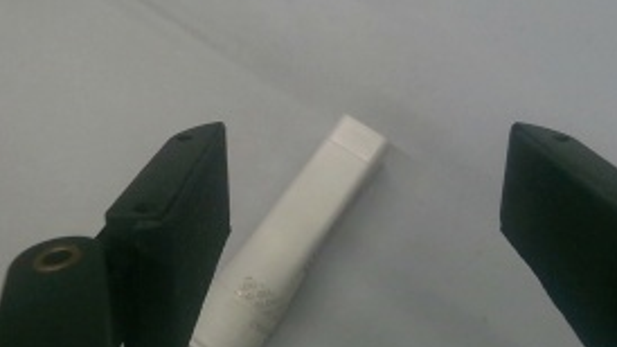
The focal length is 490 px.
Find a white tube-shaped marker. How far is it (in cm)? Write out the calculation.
Pixel: (257, 282)
Edge pixels: (260, 226), (309, 257)
Size in pixels = √((309 - 260)² + (257 - 226)²) = 58 px
Actual size ≈ 1.9 cm
Distance from the camera = focal length × actual size / size in pixels = 490 × 1.9 / 58 = 16.1 cm
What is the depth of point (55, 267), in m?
0.064
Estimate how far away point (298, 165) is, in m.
0.186
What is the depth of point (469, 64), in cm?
20.1
